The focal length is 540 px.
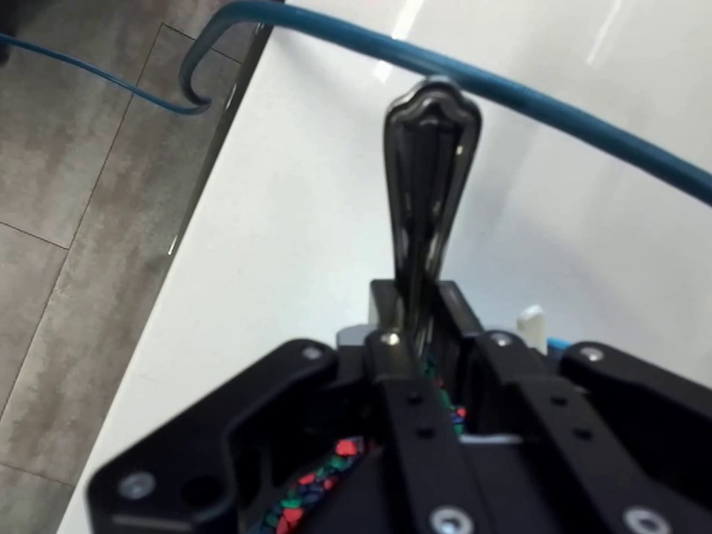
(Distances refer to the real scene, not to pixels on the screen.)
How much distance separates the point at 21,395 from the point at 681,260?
115.8 cm

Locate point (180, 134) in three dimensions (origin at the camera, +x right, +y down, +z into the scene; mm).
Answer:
(-336, -254, 1020)

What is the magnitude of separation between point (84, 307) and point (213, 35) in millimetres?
914

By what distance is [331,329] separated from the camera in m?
0.239

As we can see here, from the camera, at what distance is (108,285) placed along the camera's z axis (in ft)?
3.406

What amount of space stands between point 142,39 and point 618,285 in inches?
38.42

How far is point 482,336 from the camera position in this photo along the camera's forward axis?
0.133 metres

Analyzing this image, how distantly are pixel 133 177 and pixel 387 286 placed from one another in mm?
973

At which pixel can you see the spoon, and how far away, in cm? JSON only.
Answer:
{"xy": [428, 159], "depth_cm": 14.5}

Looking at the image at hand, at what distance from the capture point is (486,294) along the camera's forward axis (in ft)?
0.821

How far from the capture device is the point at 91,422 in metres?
1.082

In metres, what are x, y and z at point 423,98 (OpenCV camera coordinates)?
(0.017, -0.043, 0.140)

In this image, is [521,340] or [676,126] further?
[676,126]

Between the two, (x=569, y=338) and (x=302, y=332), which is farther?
(x=569, y=338)

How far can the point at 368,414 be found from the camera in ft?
0.399

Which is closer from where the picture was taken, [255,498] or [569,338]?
[255,498]

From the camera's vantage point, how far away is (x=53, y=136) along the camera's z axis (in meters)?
0.971

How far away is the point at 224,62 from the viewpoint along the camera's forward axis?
3.306 ft
